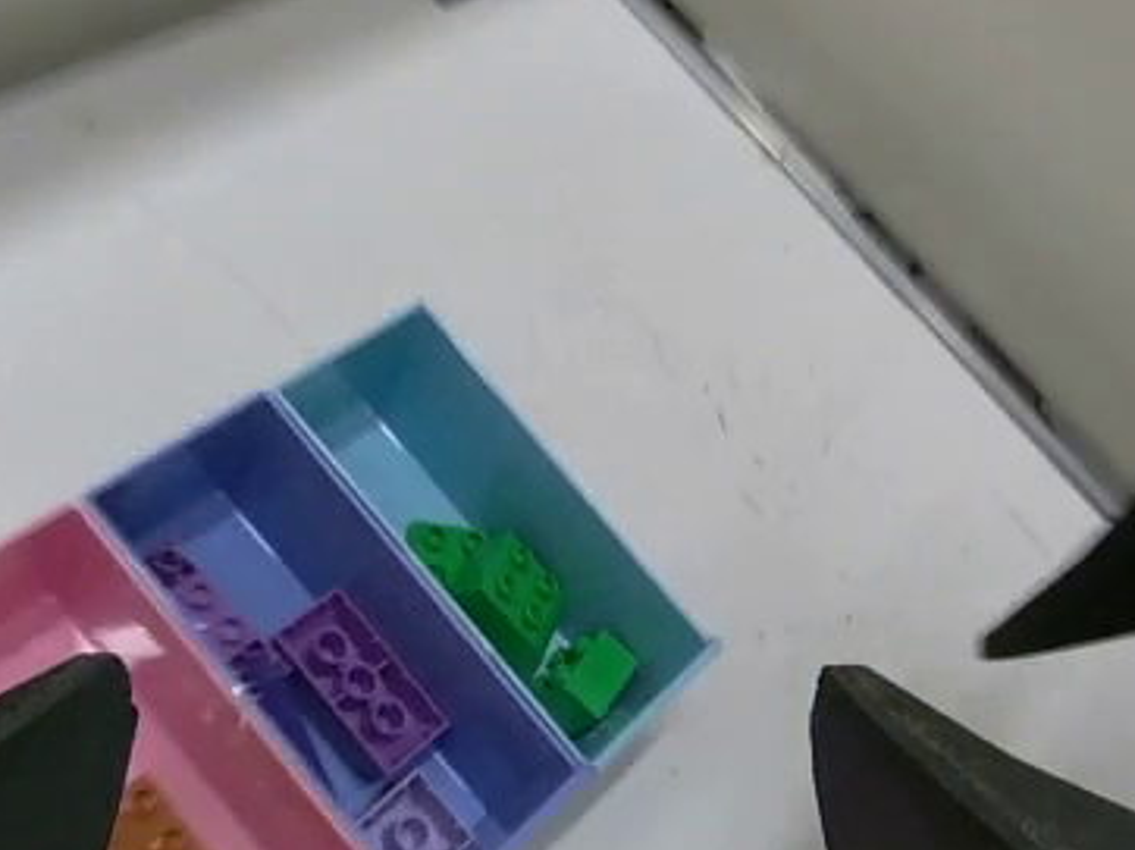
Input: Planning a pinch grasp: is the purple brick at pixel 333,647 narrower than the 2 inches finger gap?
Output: Yep.
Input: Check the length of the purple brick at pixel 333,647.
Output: 2.5 inches.
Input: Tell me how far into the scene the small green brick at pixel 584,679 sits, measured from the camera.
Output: 18.1 inches.
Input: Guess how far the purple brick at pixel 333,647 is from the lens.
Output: 17.4 inches.
